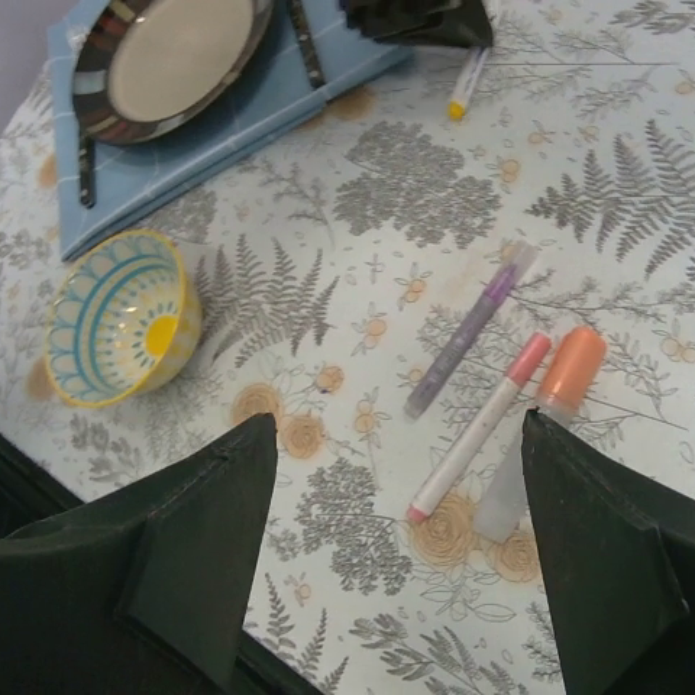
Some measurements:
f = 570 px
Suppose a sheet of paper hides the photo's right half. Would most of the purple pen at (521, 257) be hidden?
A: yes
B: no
A
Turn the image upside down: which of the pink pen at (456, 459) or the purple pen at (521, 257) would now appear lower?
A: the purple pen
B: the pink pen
A
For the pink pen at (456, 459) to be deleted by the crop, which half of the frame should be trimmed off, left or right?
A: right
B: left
A
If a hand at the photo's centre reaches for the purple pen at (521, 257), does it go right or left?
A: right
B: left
A
